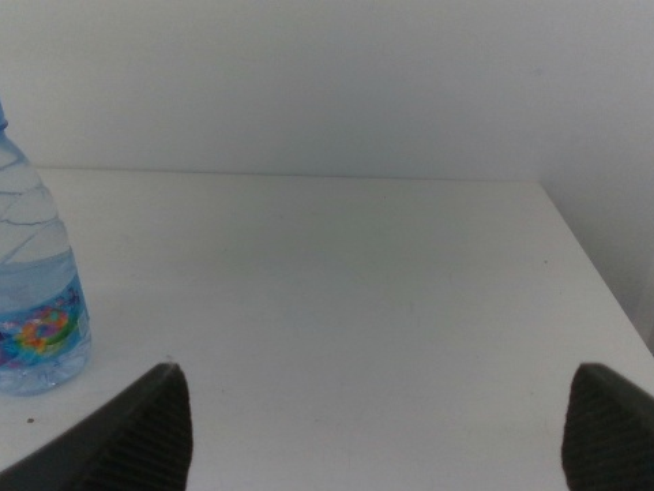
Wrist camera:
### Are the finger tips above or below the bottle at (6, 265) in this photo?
below

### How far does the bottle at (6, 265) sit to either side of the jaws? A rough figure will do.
left 0.18 m

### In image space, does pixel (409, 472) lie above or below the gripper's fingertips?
below

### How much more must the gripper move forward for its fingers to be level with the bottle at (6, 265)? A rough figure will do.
0.19 m

